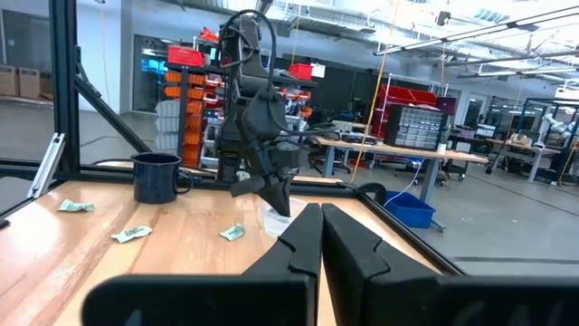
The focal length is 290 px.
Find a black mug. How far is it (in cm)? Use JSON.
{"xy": [157, 172], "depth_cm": 58.9}
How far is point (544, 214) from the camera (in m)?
3.820
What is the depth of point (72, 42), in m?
0.595
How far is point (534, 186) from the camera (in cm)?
521.2
